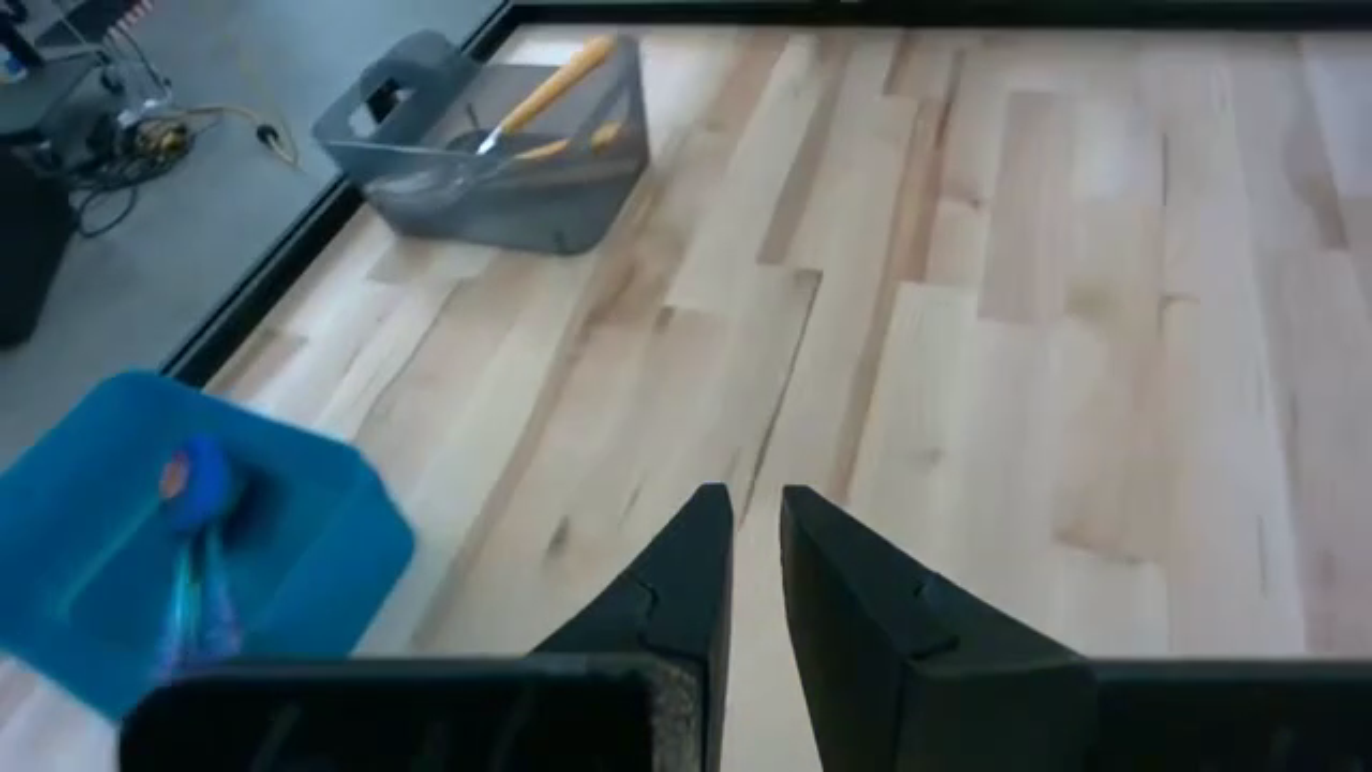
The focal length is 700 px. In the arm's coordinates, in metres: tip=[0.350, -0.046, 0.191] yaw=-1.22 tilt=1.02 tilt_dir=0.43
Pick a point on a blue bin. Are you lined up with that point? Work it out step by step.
Blue bin: pixel (97, 582)
Spot straight below the gripper: (785, 762)
Offset right in the picture ≈ -0.353 m
Offset up in the picture ≈ 0.092 m
Picture right, in the arm's axes = (cos(yaw), sin(yaw)) = (cos(-1.22), sin(-1.22)) = (0.344, -0.939)
Picture up, in the arm's axes = (-sin(yaw), cos(yaw)) = (0.939, 0.344)
Move = offset right · picture right + offset up · picture up = -0.353 · (0.344, -0.939) + 0.092 · (0.939, 0.344) = (-0.035, 0.363) m
Target = tip + move = (0.350, -0.046) + (-0.035, 0.363) = (0.315, 0.317) m
Length of the move = √((-0.035)² + 0.363²) = 0.365 m
Lined up (within 0.02 m)? 0.365 ≥ 0.02, so no
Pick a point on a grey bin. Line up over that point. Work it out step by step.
Grey bin: pixel (408, 157)
Spot straight below the gripper: (785, 762)
Offset right in the picture ≈ -0.210 m
Offset up in the picture ≈ 0.334 m
Picture right, in the arm's axes = (cos(yaw), sin(yaw)) = (cos(-1.22), sin(-1.22)) = (0.344, -0.939)
Picture up, in the arm's axes = (-sin(yaw), cos(yaw)) = (0.939, 0.344)
Move = offset right · picture right + offset up · picture up = -0.210 · (0.344, -0.939) + 0.334 · (0.939, 0.344) = (0.241, 0.312) m
Target = tip + move = (0.350, -0.046) + (0.241, 0.312) = (0.591, 0.266) m
Length of the move = √(0.241² + 0.312²) = 0.394 m
Lined up before moving (within 0.02 m)? 0.394 ≥ 0.02, so no
